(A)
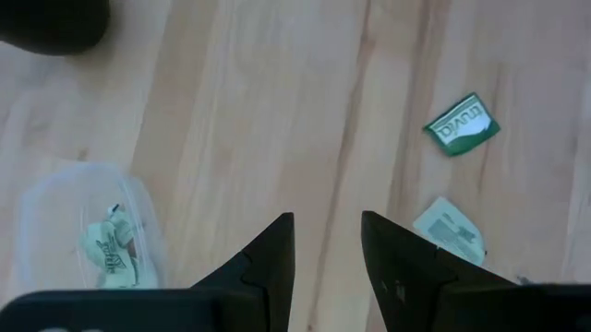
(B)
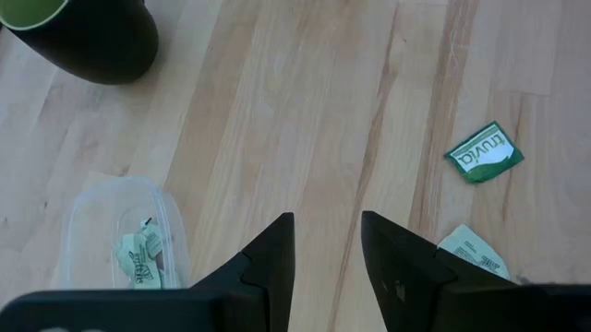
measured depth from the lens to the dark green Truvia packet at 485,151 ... 9.8 in
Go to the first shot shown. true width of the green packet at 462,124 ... 2.0 in
